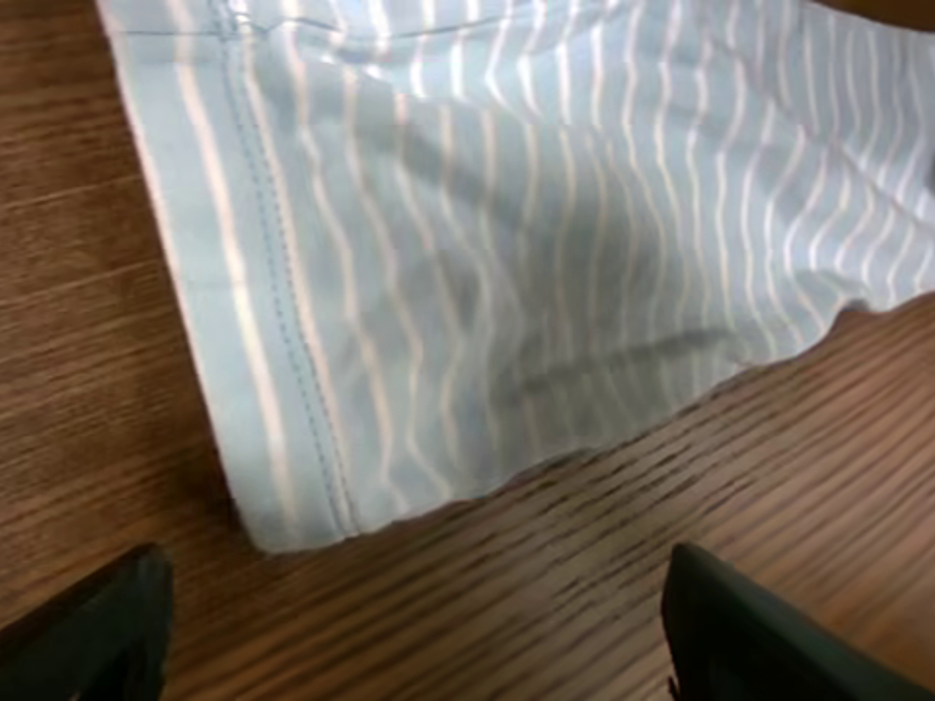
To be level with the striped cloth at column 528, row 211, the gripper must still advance 8 cm.
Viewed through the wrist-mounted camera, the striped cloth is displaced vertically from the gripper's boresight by 4 cm up.
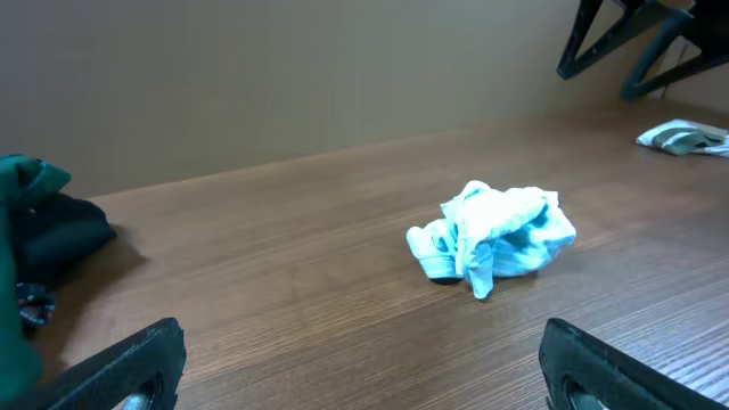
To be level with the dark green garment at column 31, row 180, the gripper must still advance 25 cm.
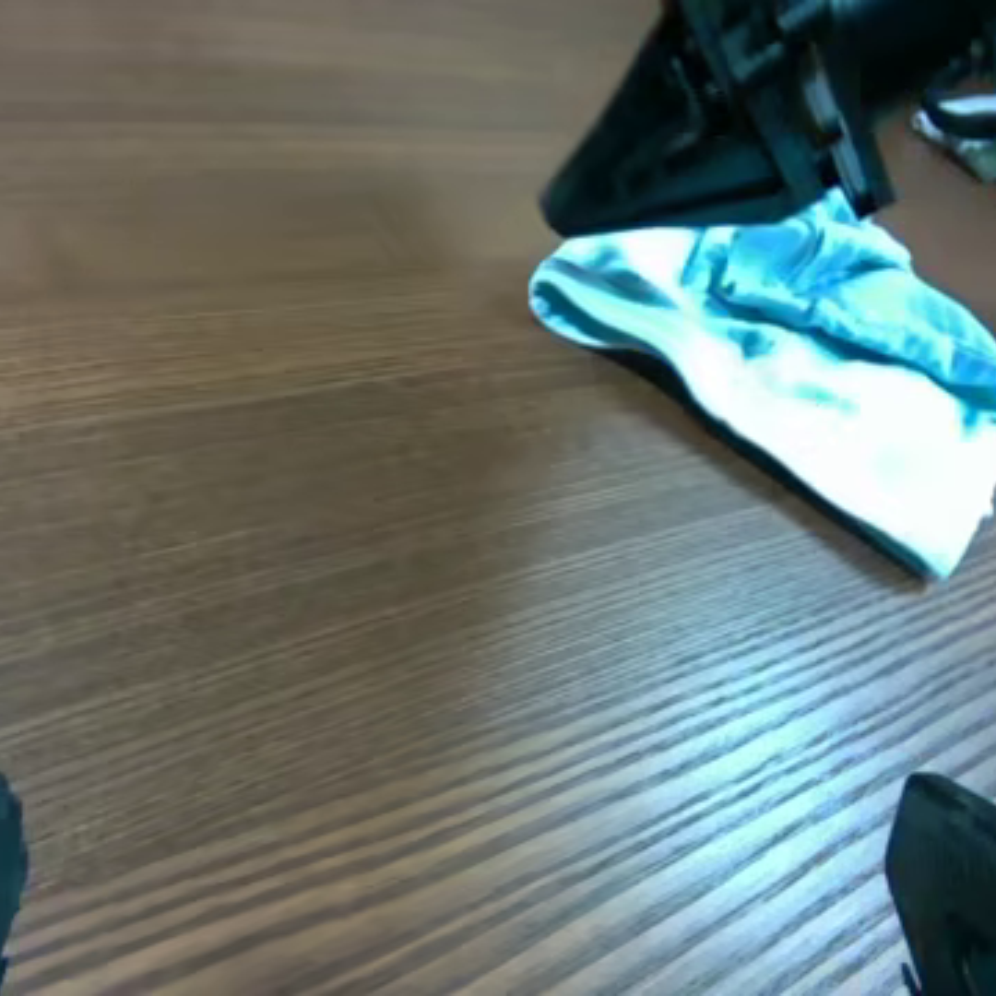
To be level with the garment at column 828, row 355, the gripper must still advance 29 cm.
